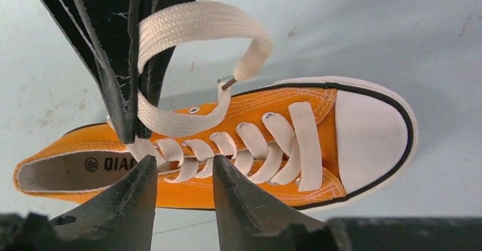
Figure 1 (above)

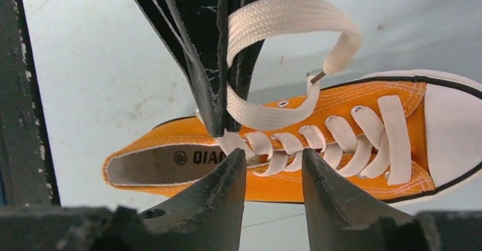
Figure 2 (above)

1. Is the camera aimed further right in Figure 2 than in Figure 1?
No
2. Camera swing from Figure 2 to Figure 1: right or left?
Right
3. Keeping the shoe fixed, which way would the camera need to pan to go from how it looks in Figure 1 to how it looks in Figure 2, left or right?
Left
